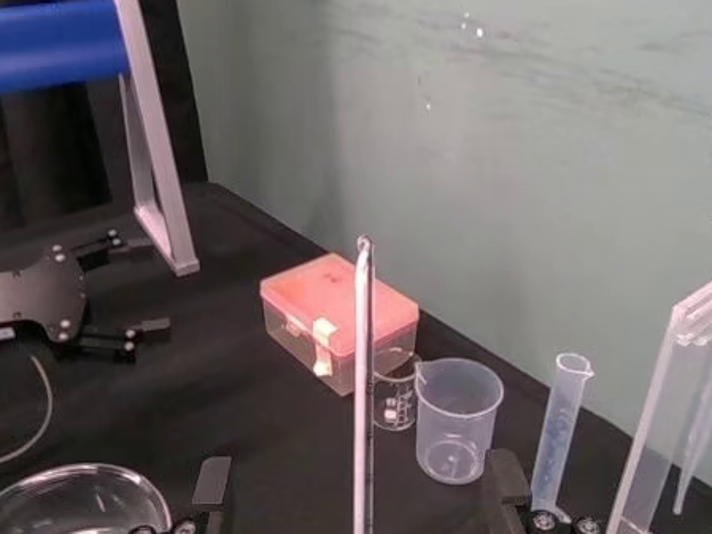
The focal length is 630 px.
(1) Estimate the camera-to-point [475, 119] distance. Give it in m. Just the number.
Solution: 0.820
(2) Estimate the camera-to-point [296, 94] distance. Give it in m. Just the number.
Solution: 1.134
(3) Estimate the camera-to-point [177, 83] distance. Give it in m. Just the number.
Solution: 0.947
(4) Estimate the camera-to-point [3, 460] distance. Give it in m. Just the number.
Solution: 0.433
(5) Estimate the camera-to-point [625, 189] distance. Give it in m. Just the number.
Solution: 0.687
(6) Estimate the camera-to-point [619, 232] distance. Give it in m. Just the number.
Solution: 0.712
